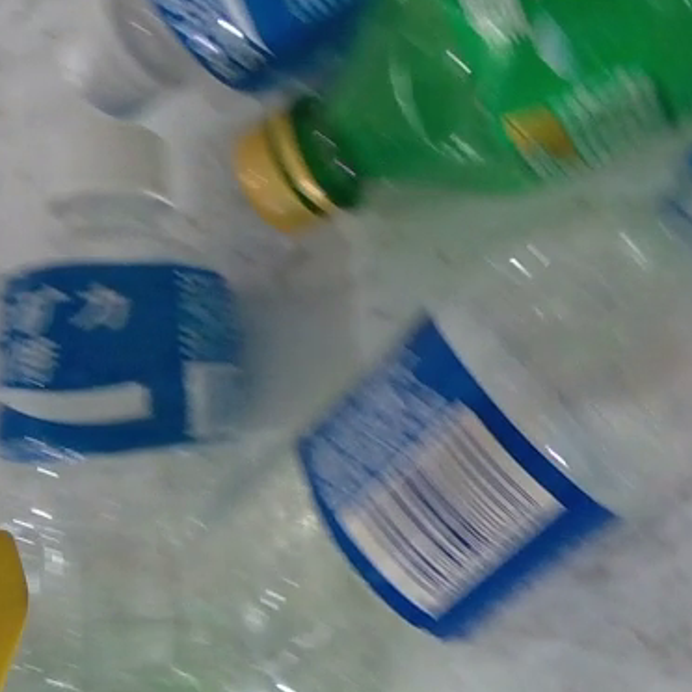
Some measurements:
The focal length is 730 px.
Out of the blue label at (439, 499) and the yellow cap at (278, 183), which is larger in reality? Return JSON. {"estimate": "blue label"}
Which is it in the photo: is the blue label to the left or to the right of the yellow cap at (278, 183)? Return JSON. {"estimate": "right"}
To get the pocari sweat bottle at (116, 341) over to the blue label, would it have to go right or left in the image? Return JSON. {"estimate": "right"}
Ignoring horizontal offset, is the blue label down or up from the yellow cap at (278, 183) in the frame? Return JSON. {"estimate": "down"}
The pocari sweat bottle won't move. To reach it, does the blue label go up or down in the image? Return JSON. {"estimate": "up"}
